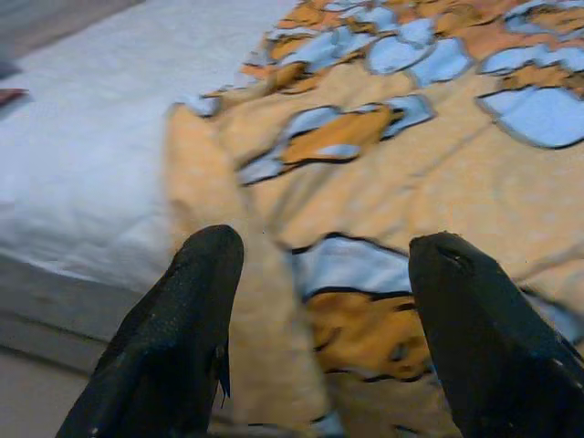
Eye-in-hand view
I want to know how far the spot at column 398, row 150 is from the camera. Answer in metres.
About 0.410 metres.
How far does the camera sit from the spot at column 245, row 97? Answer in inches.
About 20.7 inches.
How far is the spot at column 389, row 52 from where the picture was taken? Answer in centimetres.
About 59.6 centimetres.
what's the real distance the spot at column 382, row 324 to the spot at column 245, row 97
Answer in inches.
About 14.1 inches.
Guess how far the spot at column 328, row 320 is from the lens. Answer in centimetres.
About 36.5 centimetres.
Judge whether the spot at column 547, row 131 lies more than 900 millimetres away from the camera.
No.
